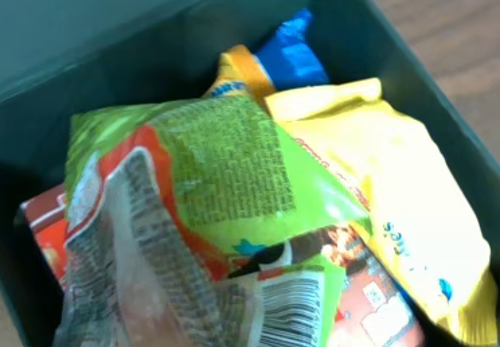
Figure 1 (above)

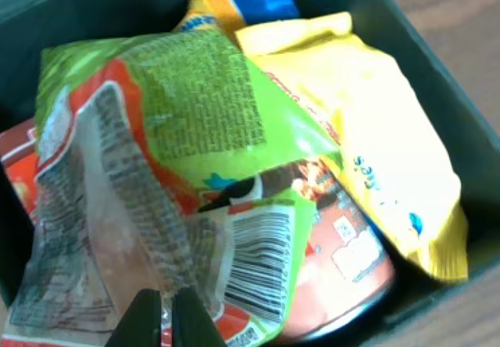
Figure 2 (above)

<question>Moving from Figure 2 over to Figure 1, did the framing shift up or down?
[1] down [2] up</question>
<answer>[2] up</answer>
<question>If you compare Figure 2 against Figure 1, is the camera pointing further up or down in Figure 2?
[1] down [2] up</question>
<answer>[1] down</answer>
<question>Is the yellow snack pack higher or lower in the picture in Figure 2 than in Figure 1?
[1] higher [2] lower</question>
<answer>[1] higher</answer>
